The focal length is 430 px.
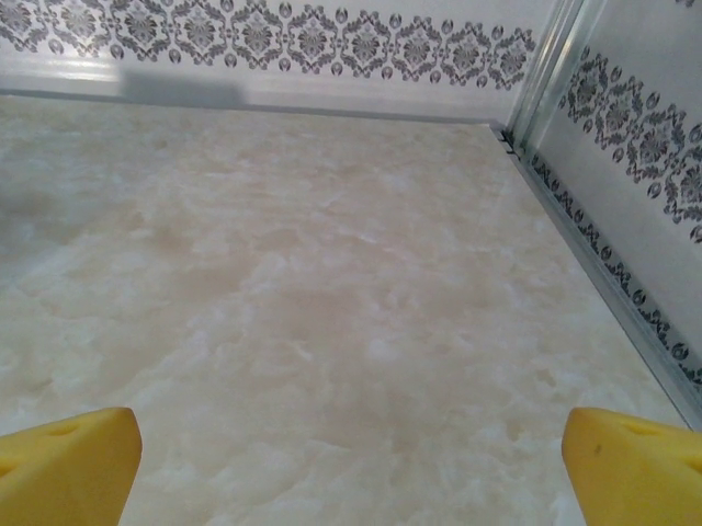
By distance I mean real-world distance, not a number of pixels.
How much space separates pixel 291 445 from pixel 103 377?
0.376ft

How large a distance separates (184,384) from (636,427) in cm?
22.7

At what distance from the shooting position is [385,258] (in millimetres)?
342

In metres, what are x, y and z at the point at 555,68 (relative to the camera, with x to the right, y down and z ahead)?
(0.239, -0.233, 0.500)

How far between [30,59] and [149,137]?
17.0 centimetres

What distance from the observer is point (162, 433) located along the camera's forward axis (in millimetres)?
225

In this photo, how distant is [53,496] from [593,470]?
0.10 metres

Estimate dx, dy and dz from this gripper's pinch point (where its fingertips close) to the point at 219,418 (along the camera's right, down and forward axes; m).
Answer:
(-0.072, 0.047, 0.142)

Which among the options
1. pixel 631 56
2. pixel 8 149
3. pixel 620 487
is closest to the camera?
pixel 620 487

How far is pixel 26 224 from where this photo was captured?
0.32 meters

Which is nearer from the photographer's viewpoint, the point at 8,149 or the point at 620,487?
the point at 620,487

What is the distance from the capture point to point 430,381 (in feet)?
0.88

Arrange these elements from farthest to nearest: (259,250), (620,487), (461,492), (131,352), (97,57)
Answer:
(97,57)
(259,250)
(131,352)
(461,492)
(620,487)

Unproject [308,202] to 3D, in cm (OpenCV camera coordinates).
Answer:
(-3.7, -5.8, 38.2)

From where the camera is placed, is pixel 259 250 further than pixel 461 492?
Yes

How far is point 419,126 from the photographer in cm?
51.2

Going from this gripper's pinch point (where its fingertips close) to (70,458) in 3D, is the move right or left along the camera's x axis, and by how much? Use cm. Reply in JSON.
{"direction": "left", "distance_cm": 4.8}

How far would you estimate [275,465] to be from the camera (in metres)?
0.22

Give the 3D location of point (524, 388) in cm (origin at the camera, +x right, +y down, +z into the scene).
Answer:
(11.0, 7.7, 27.2)

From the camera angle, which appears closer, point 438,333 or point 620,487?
point 620,487

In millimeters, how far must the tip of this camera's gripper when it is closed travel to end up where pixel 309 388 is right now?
167

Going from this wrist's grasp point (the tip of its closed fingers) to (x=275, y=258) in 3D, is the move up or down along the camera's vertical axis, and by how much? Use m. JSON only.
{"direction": "up", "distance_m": 0.043}

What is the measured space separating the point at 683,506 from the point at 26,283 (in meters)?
0.34

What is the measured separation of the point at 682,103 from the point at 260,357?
395mm

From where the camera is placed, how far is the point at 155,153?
16.01 inches

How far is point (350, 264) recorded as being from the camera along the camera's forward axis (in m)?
0.33

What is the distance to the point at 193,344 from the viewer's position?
0.27m
